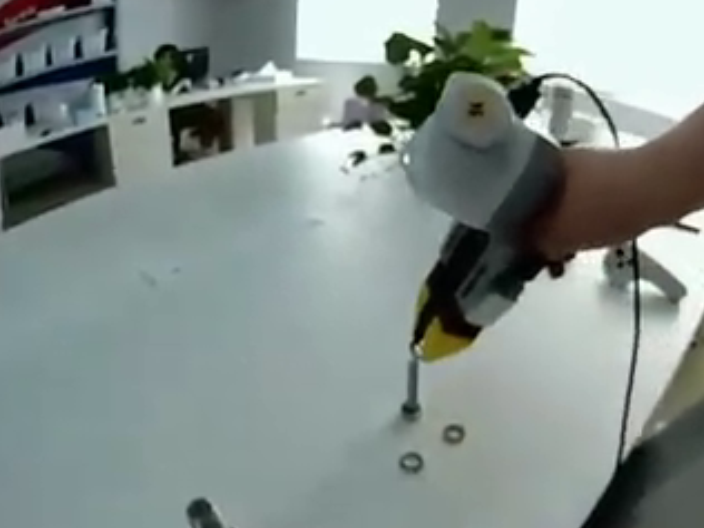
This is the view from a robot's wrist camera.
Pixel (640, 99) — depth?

7.4 ft

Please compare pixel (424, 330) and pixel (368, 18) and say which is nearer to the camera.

pixel (424, 330)

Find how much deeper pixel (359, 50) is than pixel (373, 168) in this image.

8.9 ft

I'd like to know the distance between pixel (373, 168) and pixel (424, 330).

2.5 ft

